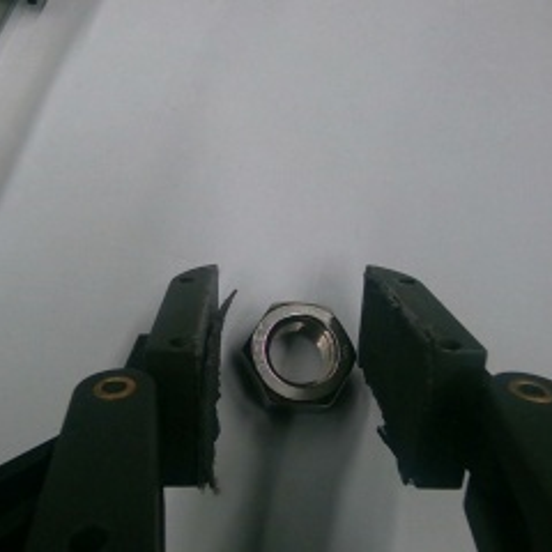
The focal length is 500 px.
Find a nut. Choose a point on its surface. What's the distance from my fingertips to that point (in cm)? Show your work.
Where the fingertips would meet: pixel (291, 309), depth ≈ 11.4 cm
Nut: pixel (304, 318), depth ≈ 9.4 cm
Ahead = object depth − fingertip depth = 9.4 − 11.4 = -2.0 cm
Right of the fingertips ≈ 0.1 cm
Down from the fingertips ≈ 0.0 cm
Total distance = √(ahead² + right² + down²) = √((-2.0)² + 0.1² + 0.0²) = 2.0 cm
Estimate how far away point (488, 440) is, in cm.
6.2
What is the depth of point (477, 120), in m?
0.145
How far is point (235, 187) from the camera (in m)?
0.129
